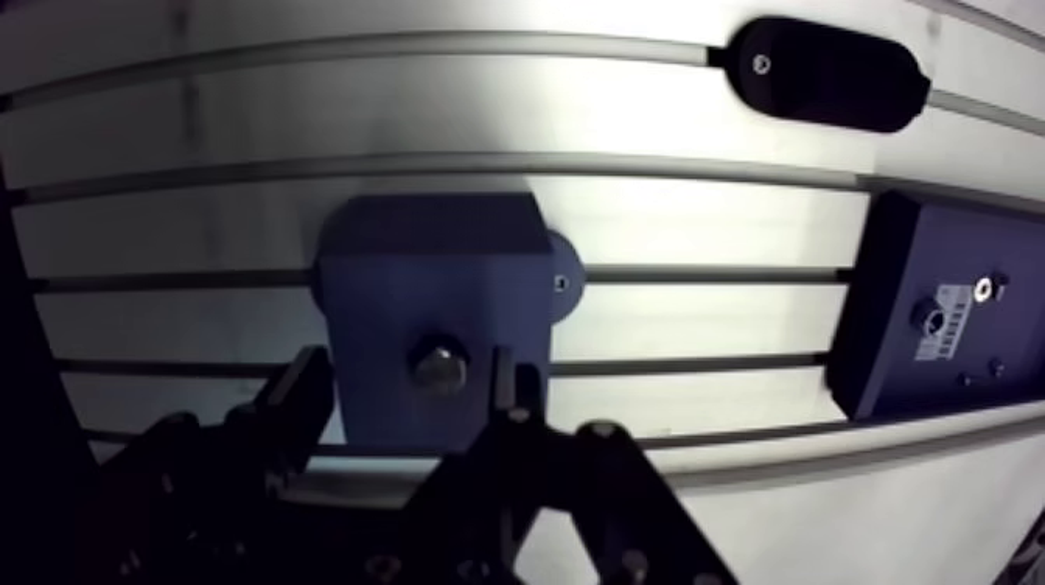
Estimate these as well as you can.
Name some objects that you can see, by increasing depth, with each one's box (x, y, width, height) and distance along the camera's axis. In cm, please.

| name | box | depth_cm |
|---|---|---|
| dark blue box | [317, 193, 237, 260] | 18.4 |
| silver metal bolt | [412, 347, 56, 48] | 19.0 |
| black oval plastic part | [712, 17, 218, 115] | 21.1 |
| silver metal bolt | [991, 272, 18, 30] | 27.1 |
| dark blue box | [826, 191, 219, 229] | 28.2 |

